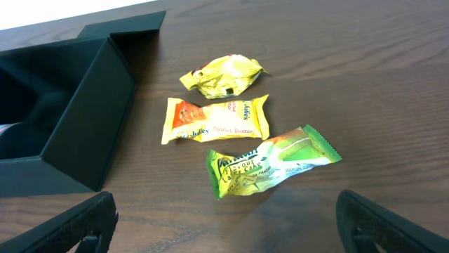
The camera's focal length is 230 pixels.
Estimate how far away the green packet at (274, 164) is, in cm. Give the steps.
Actual span: about 4.2 cm
Opposite edges: (268, 139), (279, 182)
Span in the image = sqrt((279 - 268)^2 + (182 - 139)^2) = 44 px
Depth = focal length * actual span / span in the image = 230 * 4.2 / 44 = 22.0 cm
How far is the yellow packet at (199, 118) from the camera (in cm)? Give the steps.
Actual span: about 11.3 cm
Opposite edges: (165, 120), (264, 117)
Span in the image = sqrt((264 - 165)^2 + (120 - 117)^2) = 99 px
Depth = focal length * actual span / span in the image = 230 * 11.3 / 99 = 26.3 cm
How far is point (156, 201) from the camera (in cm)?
22.7
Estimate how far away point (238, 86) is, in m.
0.30
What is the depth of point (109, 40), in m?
0.28
